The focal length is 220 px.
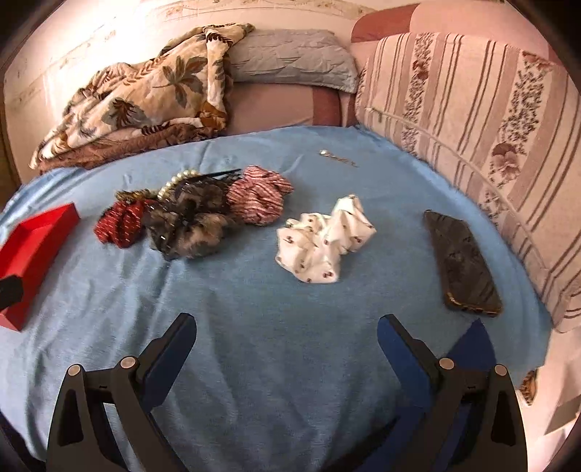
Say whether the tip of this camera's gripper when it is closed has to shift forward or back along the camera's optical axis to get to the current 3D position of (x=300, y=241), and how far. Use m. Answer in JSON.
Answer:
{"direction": "forward", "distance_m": 0.047}

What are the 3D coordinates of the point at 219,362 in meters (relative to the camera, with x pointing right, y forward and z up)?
(-0.046, 0.133, -0.077)

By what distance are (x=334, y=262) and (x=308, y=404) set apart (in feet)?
0.339

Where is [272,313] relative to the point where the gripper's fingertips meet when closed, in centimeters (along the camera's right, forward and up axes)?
(-1.2, 3.4, -1.1)

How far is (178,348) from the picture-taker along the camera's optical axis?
84 millimetres

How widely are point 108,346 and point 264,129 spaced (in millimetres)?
623

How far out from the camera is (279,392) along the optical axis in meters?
0.121

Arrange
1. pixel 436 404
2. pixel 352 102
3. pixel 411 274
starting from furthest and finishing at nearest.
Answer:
1. pixel 352 102
2. pixel 411 274
3. pixel 436 404

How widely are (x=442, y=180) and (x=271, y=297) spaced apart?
1.247 ft

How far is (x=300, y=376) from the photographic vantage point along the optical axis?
12.9 cm

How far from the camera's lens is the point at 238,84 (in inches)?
18.90

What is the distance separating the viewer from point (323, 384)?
12.5cm

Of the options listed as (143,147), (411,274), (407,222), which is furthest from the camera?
(143,147)

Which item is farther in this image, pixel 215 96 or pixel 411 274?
pixel 215 96

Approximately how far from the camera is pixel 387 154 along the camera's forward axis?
0.441 m

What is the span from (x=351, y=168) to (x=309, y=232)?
9.36 inches

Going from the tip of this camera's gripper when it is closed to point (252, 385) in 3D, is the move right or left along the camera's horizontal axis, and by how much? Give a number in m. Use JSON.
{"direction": "left", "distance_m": 0.023}

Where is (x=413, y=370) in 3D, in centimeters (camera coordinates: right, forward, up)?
(4.9, 6.6, -4.6)

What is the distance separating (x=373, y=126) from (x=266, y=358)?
603 mm

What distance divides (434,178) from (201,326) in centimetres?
44.4

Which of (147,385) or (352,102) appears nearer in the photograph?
(147,385)

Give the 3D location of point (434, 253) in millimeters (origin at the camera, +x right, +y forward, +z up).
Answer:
(163, 208, -4)

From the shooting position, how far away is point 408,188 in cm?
32.3

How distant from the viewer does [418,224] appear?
0.812 ft

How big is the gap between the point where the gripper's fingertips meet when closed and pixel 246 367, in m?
0.051

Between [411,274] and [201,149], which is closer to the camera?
[411,274]

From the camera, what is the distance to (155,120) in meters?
0.443
